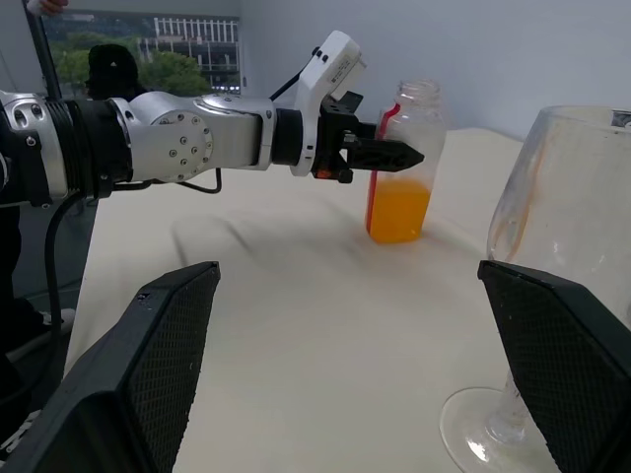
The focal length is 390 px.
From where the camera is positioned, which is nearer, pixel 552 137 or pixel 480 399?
pixel 552 137

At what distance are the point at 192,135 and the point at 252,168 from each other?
0.07 metres

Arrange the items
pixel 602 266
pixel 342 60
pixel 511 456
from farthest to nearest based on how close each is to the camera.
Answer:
pixel 342 60
pixel 511 456
pixel 602 266

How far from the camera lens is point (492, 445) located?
210 mm

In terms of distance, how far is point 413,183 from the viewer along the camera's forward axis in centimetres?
38.2

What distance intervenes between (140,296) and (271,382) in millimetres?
189

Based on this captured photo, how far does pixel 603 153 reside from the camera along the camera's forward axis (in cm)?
13.1

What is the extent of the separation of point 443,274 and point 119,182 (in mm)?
285

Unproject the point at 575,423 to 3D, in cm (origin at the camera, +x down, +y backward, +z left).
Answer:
(3.3, -6.8, -4.7)

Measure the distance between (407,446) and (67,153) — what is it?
27.6cm

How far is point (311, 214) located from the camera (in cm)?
46.4

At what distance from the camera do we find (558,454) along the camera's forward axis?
0.07 metres

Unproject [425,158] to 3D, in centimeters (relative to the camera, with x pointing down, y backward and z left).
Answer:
(-7.7, -37.1, -11.0)

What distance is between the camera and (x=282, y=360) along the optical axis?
26.3 centimetres

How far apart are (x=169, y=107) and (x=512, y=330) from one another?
0.878 ft

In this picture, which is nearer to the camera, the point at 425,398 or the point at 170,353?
the point at 170,353

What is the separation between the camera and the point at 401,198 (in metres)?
0.39

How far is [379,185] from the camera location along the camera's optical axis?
372 millimetres

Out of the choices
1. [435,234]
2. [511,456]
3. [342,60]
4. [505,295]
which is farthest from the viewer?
[435,234]

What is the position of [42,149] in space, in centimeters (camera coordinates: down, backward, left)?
(-5.7, -24.3, 17.0)

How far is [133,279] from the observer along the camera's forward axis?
340 millimetres

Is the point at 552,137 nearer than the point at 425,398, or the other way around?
the point at 552,137
